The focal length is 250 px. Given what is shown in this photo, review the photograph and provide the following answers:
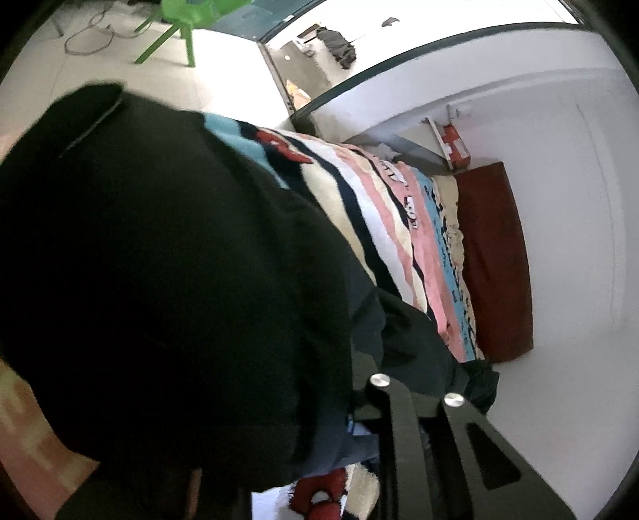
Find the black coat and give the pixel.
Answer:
(419, 348)

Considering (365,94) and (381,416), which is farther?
(365,94)

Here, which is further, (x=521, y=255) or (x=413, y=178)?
(x=521, y=255)

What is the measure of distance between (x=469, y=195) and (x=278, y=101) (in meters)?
1.311

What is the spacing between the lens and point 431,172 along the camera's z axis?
1339 mm

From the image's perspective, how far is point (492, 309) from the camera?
141.0 cm

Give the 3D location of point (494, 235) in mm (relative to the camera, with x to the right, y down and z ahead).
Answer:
(1173, -225, 1288)

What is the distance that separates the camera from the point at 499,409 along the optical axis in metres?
1.082

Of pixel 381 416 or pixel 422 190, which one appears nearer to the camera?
pixel 381 416

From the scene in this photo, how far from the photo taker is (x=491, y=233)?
1292 mm

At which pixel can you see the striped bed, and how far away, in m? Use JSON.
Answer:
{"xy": [391, 223], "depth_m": 0.363}

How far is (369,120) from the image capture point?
99.5 cm

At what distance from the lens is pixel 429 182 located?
1124 mm

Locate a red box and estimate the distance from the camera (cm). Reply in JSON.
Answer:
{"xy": [455, 145], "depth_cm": 113.2}

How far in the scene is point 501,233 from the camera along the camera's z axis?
4.152ft

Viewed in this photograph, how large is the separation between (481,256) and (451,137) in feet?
2.587

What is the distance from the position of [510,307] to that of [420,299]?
5.182ft

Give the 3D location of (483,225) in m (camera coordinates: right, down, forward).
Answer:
(1.087, -0.285, 1.306)

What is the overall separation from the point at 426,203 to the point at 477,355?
1205 millimetres

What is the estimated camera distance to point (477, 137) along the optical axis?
1248mm

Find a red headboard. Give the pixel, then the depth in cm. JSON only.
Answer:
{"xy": [495, 260], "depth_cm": 132.4}
